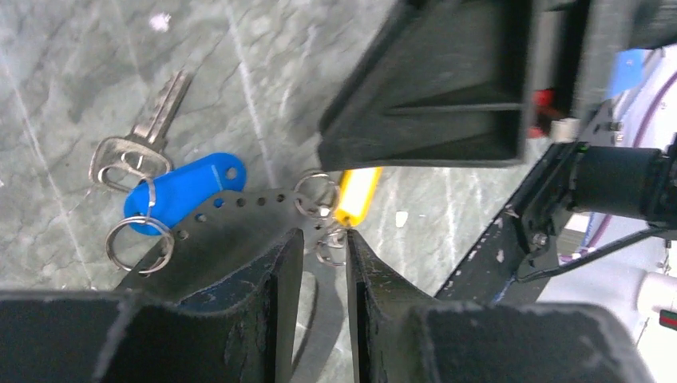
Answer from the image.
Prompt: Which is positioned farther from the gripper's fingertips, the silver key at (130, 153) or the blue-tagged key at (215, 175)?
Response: silver key

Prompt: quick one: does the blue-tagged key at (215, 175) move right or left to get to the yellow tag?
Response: right

